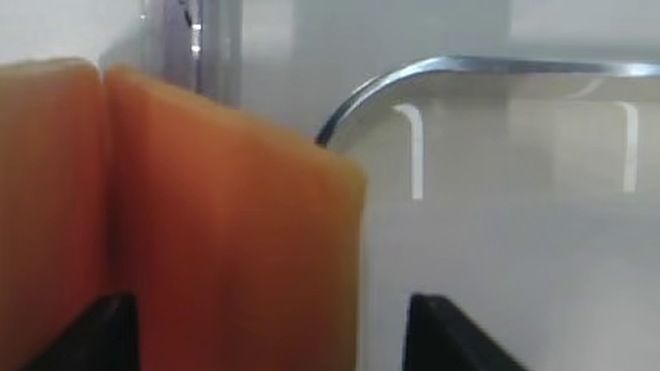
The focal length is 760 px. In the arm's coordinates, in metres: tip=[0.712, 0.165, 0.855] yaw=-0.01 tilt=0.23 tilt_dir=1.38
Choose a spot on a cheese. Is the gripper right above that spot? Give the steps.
Cheese: pixel (235, 306)
Where the gripper would land: (272, 323)
Gap right in the picture ≈ -0.006 m
Gap up in the picture ≈ 0.004 m
Picture right, in the arm's axes = (cos(yaw), sin(yaw)) = (cos(-0.01), sin(-0.01)) = (1.000, -0.010)
Picture up, in the arm's axes = (-sin(yaw), cos(yaw)) = (0.010, 1.000)
Move = gap right × picture right + gap up × picture up = -0.006 × (1.000, -0.010) + 0.004 × (0.010, 1.000) = (-0.006, 0.004) m
Goal = tip + move = (0.712, 0.165) + (-0.006, 0.004) = (0.706, 0.169) m
Distance to move = √((-0.006)² + 0.004²) = 0.007 m
Lined up (within 0.02 m)? 0.007 < 0.02, so yes
